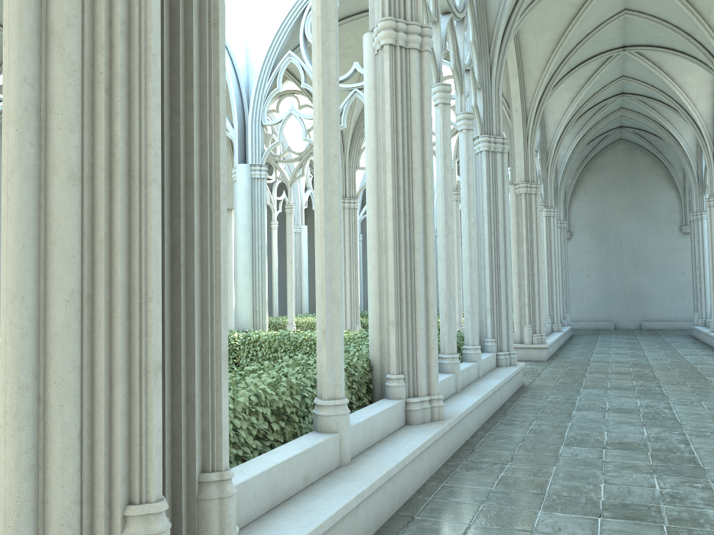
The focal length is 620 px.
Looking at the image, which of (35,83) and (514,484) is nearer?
(35,83)

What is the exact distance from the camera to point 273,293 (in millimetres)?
20283

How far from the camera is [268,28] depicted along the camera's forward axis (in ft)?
45.5

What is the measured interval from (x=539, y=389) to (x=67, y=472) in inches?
342

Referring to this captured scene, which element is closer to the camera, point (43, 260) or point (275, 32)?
point (43, 260)

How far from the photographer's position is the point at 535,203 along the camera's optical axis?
1432 centimetres

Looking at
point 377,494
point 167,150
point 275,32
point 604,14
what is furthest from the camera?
point 604,14

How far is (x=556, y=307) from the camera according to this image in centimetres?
1845

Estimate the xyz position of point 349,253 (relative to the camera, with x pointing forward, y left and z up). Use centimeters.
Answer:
(1601, 19, 37)

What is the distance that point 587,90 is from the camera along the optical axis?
17183 mm

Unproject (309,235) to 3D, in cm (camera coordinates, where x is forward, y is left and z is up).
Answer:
(3081, 234, 162)

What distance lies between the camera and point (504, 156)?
33.1ft

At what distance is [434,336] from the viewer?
5725 mm

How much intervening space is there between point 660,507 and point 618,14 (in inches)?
495

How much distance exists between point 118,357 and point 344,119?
31.4 feet

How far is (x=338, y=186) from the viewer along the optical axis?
435cm

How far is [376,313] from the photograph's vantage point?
584 centimetres

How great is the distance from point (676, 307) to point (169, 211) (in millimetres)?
25725

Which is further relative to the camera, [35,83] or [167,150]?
[167,150]

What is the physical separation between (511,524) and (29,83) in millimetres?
3678

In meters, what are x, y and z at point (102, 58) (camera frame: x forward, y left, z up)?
(2.18, 0.90, 0.74)

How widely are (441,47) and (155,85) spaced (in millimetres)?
6019

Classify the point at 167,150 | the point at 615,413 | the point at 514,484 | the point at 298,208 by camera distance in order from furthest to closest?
1. the point at 298,208
2. the point at 615,413
3. the point at 514,484
4. the point at 167,150
